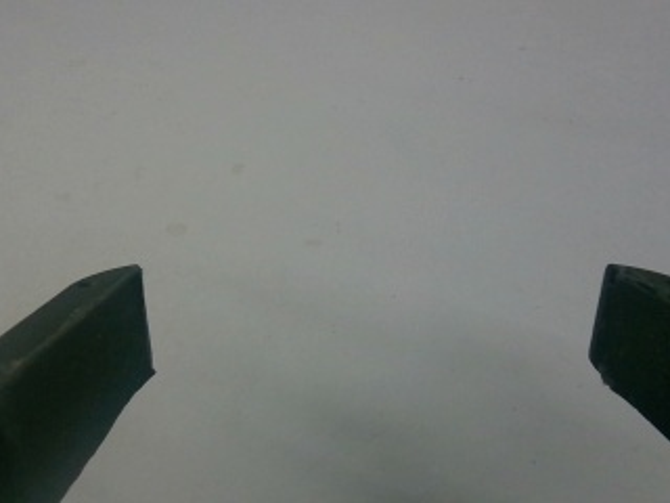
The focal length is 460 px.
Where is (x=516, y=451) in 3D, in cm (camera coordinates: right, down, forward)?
(5.3, 5.9, 13.4)

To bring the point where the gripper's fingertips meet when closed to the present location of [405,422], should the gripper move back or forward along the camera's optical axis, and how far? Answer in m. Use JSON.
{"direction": "forward", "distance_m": 0.028}

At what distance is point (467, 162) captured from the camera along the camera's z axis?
0.217 m

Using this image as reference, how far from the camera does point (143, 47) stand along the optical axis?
1.033 ft

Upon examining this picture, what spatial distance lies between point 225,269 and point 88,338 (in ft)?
0.362

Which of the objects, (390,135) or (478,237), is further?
(390,135)

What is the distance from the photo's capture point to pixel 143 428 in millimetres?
141

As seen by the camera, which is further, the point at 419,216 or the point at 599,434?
the point at 419,216

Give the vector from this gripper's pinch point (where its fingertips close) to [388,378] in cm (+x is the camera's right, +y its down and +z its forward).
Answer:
(1.1, 3.5, 3.7)

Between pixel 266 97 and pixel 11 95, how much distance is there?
16.5 cm

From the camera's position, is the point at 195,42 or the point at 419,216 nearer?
the point at 419,216

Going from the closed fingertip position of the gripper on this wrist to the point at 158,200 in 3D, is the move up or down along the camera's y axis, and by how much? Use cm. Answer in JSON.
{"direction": "up", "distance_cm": 3.0}

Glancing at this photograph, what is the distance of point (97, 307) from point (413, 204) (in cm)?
15.0

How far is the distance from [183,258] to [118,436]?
7.1 centimetres

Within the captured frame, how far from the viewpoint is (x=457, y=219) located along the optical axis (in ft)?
0.638

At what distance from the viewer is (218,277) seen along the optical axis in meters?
0.178

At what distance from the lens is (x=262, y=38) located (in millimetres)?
314

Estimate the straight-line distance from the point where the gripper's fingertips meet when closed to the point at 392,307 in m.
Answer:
0.058

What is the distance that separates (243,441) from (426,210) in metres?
0.117

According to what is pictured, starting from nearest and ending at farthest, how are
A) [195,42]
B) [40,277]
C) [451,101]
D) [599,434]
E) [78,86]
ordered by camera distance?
[599,434] < [40,277] < [451,101] < [78,86] < [195,42]

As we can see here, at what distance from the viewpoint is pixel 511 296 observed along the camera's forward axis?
0.169 metres

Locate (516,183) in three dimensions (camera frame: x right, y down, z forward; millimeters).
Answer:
(82, -31, 207)

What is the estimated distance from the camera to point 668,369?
7.3cm

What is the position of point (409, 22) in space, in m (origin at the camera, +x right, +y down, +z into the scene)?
(0.052, -0.161, 0.319)

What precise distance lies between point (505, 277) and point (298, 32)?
235 millimetres

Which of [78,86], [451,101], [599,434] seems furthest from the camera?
[78,86]

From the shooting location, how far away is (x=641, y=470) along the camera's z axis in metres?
0.131
